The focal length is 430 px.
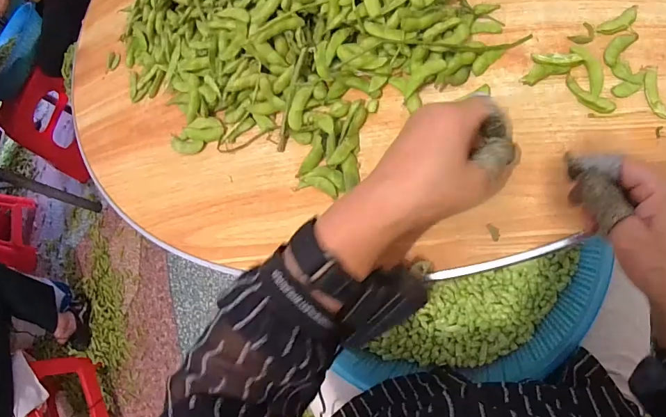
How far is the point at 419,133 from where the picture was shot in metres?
0.270

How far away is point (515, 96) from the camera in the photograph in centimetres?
33.1

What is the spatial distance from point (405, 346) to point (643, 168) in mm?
414

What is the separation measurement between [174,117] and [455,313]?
436 millimetres

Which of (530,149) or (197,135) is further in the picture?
(197,135)

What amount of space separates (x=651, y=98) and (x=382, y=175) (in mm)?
247

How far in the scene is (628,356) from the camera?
37.9 cm

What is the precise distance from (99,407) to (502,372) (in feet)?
4.844

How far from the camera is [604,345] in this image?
1.302 ft

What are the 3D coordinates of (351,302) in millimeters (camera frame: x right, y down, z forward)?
(11, 62, 281)

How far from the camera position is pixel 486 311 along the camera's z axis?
20.78 inches

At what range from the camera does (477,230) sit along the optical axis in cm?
31.6

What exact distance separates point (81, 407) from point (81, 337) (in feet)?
0.885

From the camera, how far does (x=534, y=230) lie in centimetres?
30.1

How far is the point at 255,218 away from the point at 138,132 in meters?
0.225

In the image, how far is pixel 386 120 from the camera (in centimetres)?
37.0

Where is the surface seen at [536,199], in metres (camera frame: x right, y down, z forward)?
(0.157, -0.009, 0.305)

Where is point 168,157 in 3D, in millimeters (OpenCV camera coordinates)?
(-189, -58, 458)

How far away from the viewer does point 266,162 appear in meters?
0.403
